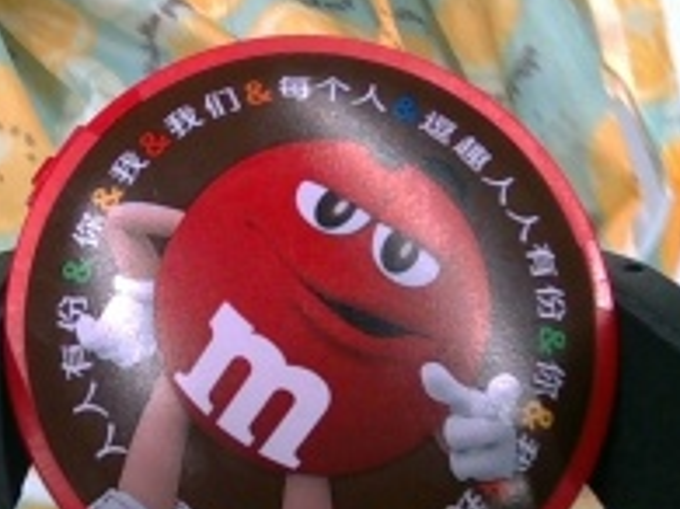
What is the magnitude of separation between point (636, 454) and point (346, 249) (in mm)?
37

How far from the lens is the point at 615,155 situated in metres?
0.217

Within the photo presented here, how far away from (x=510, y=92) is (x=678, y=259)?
0.083 metres

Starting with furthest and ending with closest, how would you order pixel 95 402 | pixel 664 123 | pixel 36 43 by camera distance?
1. pixel 664 123
2. pixel 36 43
3. pixel 95 402

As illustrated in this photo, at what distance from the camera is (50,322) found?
0.247ft

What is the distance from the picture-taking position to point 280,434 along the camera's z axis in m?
0.077

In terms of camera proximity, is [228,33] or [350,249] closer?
[350,249]

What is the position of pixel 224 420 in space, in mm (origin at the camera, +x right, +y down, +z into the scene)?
(-12, 17, 77)

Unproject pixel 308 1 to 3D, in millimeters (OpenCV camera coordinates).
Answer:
(-12, -89, 266)

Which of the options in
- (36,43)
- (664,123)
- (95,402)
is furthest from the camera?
(664,123)

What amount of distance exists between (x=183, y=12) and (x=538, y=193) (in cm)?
17.1

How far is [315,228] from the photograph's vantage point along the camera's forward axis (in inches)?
3.14

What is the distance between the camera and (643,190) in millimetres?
222

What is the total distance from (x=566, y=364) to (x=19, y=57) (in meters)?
0.203

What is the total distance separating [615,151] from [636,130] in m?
0.034

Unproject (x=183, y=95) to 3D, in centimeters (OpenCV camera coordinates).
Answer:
(-1.7, -1.7, 7.9)

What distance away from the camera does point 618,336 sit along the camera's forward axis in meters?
0.085

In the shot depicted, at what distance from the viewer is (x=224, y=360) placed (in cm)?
7.7

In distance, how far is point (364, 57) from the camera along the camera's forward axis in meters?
0.082

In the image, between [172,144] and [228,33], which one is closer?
[172,144]

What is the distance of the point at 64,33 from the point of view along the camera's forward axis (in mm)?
225

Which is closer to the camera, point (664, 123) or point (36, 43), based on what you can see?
point (36, 43)
